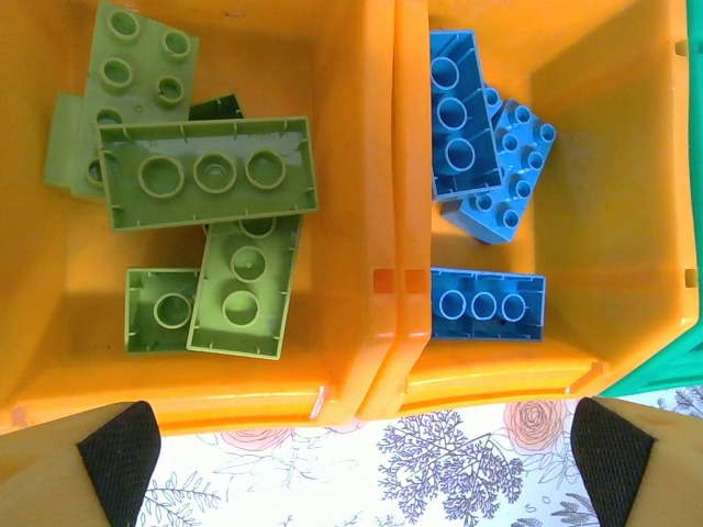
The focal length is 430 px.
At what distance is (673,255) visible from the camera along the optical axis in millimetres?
159

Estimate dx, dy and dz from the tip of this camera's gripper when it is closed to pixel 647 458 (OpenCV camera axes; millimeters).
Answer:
(47, -2, -23)

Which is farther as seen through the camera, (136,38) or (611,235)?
(611,235)

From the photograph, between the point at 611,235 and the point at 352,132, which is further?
the point at 611,235

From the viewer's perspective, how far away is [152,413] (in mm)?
94

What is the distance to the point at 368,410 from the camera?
0.518 feet

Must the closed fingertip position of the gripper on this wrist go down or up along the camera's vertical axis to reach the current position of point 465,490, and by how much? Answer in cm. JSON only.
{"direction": "down", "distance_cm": 8.0}

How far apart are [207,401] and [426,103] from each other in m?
0.119

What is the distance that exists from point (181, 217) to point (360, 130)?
6.1 centimetres

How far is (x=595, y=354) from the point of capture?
0.190 metres

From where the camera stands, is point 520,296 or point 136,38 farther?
point 520,296

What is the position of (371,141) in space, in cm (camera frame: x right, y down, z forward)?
(0.5, -3.6, 12.4)

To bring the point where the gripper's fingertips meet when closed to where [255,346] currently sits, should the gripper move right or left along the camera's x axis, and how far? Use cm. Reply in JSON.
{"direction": "left", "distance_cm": 3.7}

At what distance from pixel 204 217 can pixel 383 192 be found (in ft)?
0.186

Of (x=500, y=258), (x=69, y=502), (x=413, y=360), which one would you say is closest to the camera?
(x=69, y=502)

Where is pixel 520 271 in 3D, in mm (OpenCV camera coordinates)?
(87, 4, 225)

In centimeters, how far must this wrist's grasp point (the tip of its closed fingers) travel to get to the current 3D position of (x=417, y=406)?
8.4

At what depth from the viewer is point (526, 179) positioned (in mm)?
205

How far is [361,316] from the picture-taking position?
0.126 metres

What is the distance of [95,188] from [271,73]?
96 mm

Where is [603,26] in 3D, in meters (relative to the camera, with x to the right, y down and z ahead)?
(0.108, -0.103, 0.184)

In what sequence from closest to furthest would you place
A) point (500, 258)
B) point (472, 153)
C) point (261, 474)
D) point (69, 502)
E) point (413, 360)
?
point (69, 502)
point (413, 360)
point (472, 153)
point (261, 474)
point (500, 258)

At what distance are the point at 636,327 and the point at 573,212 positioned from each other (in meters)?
0.060

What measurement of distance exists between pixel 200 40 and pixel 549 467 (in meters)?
0.274

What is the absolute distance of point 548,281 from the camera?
21.8 cm

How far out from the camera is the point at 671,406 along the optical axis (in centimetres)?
25.7

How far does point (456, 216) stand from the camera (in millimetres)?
205
